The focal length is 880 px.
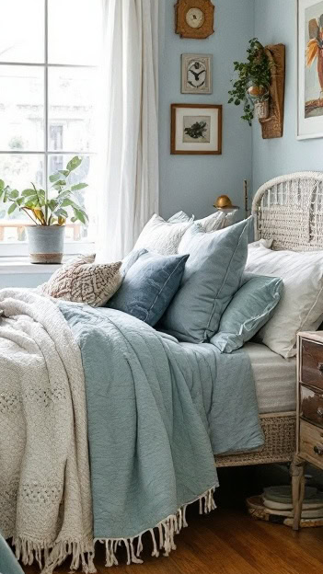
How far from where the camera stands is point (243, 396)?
123 inches

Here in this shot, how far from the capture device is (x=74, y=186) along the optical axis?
445 centimetres

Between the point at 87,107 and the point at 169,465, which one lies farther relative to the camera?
the point at 87,107

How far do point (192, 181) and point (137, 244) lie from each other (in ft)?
2.37

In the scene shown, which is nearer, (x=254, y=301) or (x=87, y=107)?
(x=254, y=301)

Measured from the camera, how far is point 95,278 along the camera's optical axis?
11.6 ft

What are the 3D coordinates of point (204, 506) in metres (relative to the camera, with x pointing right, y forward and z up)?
(0.16, 3.27, -0.80)

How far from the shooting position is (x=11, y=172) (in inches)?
176

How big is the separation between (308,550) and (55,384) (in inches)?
40.2

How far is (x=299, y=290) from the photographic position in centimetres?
330

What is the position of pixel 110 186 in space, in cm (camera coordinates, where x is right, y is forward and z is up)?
(-25, 440, 51)

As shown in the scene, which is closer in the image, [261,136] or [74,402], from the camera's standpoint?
[74,402]

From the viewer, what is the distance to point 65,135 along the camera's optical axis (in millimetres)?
4565

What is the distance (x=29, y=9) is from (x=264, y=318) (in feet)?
7.24

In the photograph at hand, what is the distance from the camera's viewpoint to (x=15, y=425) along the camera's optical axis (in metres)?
2.79

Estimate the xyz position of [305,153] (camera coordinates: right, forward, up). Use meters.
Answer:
(0.66, 4.07, 0.62)

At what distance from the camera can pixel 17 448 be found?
279 cm

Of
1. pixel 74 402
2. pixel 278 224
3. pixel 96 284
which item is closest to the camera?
pixel 74 402

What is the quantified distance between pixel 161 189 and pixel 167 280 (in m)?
1.31

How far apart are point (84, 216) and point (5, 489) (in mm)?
1878

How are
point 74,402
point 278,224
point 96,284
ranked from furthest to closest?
point 278,224 → point 96,284 → point 74,402

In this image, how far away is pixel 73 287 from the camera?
3552 millimetres

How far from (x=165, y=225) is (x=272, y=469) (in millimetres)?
1175
